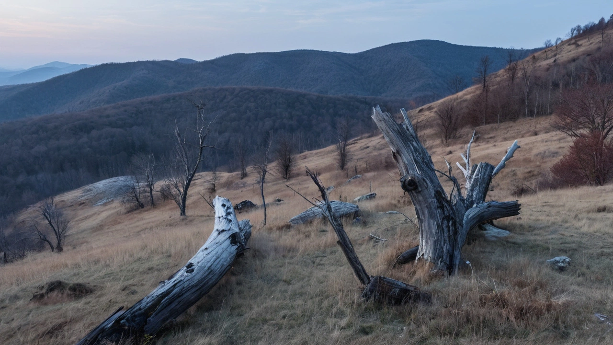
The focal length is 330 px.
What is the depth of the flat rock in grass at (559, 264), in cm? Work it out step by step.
Edges: (546, 260), (567, 268)
Actual size ≈ 36.0 cm
Size in the image = √((567 - 546)² + (268 - 260)²) = 22 px
Depth = focal length × actual size / size in the image = 330 × 36.0 / 22 = 540.0 cm
